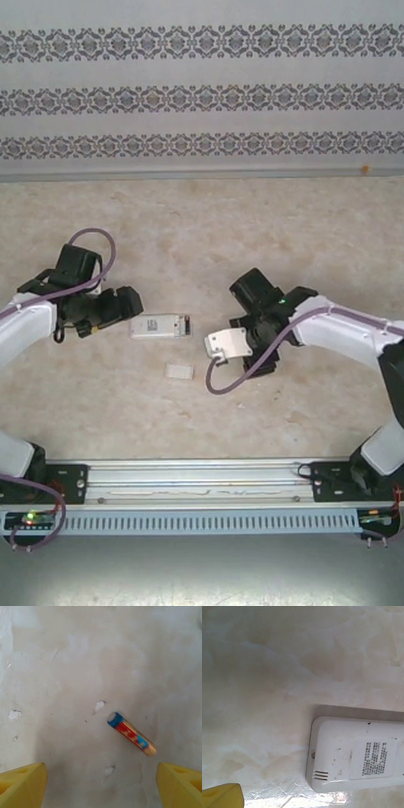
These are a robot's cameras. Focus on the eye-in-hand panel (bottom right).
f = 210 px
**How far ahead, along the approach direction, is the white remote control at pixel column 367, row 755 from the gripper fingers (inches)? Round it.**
2

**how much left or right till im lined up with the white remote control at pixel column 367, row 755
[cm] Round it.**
right by 3

